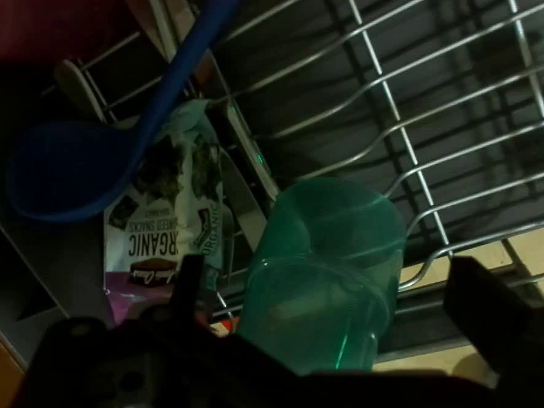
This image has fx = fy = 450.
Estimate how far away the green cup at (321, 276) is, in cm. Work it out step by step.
Real size ≈ 7.9 cm
Edge pixels: (256, 251), (394, 305)
Size in pixels = √((394 − 256)² + (305 − 251)²) = 148 px
Depth = focal length × real size ÷ size in pixels = 450 × 7.9 ÷ 148 = 24.0 cm
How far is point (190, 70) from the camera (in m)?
0.240
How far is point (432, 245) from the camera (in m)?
0.317
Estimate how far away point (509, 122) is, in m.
0.282
